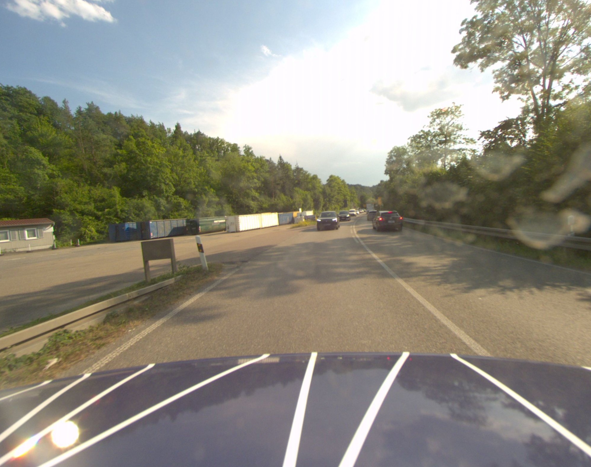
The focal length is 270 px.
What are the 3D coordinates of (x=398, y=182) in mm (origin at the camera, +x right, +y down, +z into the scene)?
(15046, -7414, 37941)

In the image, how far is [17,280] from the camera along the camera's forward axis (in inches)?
548

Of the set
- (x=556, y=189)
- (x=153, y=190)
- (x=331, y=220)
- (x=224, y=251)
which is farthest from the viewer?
(x=153, y=190)

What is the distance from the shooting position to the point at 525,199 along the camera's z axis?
952cm

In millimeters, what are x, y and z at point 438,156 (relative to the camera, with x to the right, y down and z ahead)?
(19766, -10611, 35421)

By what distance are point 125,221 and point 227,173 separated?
89.9 ft

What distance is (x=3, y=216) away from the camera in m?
41.1

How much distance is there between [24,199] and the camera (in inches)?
1654

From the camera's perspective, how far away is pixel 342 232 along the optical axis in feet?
68.2

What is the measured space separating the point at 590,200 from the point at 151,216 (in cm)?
5112

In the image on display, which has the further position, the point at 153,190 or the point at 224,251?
the point at 153,190

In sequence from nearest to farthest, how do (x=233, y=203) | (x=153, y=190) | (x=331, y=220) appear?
(x=331, y=220) → (x=153, y=190) → (x=233, y=203)

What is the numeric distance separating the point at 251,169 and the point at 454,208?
193ft

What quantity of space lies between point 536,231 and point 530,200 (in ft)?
4.23

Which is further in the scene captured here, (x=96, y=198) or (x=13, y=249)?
(x=96, y=198)

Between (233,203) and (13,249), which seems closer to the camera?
(13,249)

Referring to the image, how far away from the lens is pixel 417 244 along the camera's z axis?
40.3ft

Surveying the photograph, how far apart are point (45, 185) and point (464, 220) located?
56.9 m

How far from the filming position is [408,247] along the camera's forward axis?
11.3 meters

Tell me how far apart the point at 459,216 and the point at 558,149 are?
933cm

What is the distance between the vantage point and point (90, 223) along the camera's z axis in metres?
41.2

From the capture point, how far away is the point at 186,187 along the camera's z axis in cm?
6282

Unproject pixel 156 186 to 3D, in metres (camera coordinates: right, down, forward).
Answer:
(-27.70, -9.49, 56.29)
